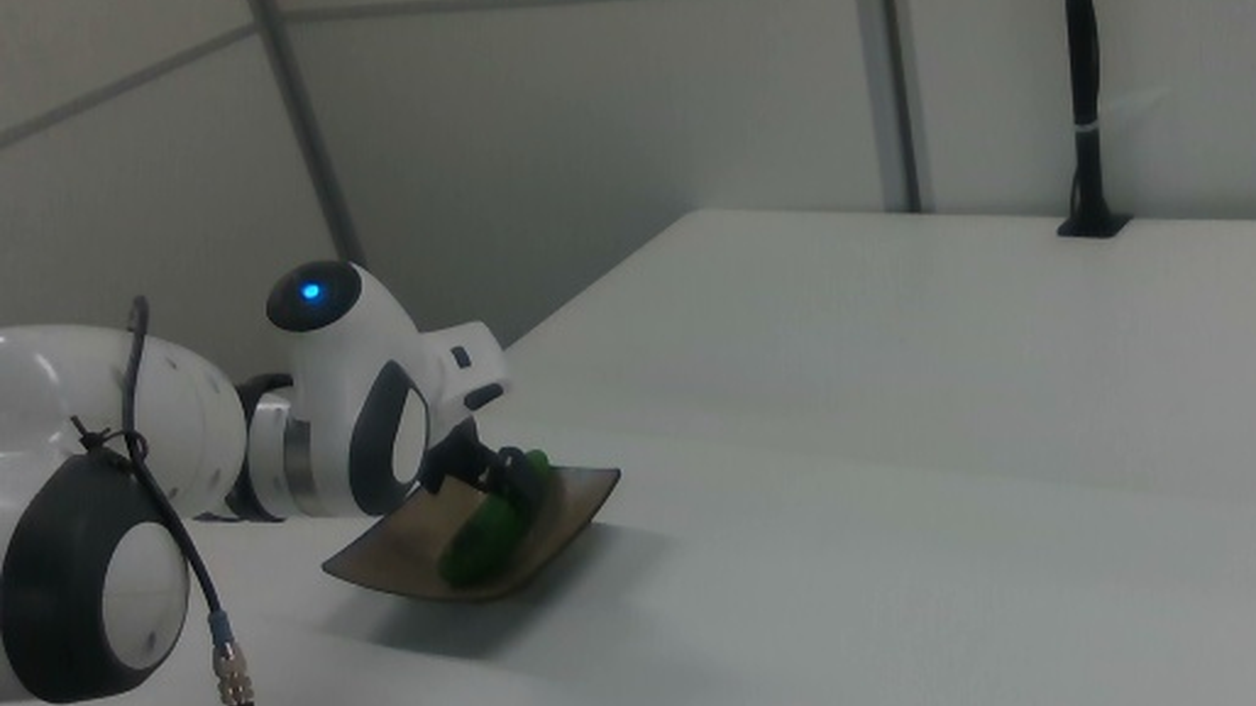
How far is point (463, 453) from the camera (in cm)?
123.3
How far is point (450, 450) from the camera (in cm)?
121.7
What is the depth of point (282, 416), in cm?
104.6
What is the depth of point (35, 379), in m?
0.720
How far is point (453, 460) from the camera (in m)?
1.229
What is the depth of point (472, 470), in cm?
126.7
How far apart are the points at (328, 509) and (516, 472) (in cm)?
22.9
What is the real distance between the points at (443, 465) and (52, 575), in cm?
58.9
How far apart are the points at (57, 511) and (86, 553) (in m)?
0.024
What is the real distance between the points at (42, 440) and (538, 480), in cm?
59.8
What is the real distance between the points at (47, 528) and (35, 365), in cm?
11.6
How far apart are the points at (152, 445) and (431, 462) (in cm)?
44.3
